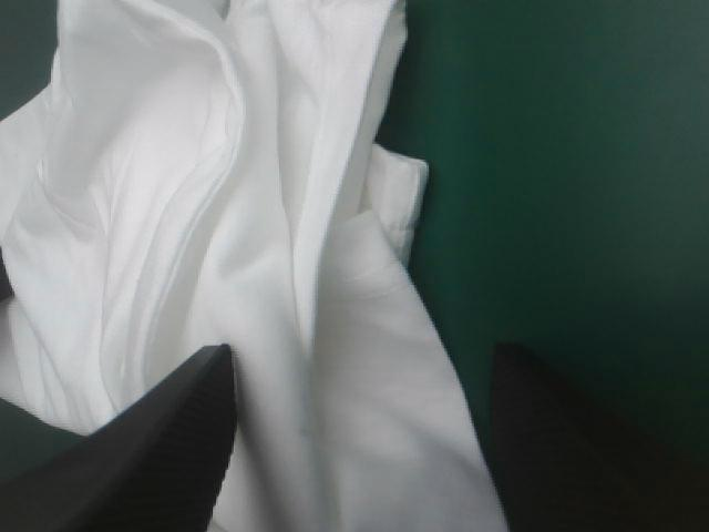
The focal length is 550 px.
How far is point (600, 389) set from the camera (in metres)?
0.115

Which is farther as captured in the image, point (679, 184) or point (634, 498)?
point (679, 184)

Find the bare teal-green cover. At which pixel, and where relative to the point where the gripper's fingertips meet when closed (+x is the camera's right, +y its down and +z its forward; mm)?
[576, 166], offset (46, -48, -5)

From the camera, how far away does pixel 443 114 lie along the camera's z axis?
0.452 feet

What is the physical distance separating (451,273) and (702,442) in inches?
2.41

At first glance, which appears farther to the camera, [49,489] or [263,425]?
[263,425]

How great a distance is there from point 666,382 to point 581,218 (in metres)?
0.036

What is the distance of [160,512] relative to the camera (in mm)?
82

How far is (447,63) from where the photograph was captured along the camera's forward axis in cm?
13.7

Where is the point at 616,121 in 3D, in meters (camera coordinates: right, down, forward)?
(0.054, -0.024, 0.113)

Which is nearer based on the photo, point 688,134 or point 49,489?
point 49,489

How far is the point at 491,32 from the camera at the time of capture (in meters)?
0.129

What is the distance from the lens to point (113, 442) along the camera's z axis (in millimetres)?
81

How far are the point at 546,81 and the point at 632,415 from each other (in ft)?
0.237

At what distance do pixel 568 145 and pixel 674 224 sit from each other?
0.085ft

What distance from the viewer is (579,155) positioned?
0.117 metres

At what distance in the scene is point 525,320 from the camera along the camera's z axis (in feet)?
0.412

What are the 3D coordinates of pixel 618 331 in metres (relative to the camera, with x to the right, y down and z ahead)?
(0.054, 0.019, 0.113)
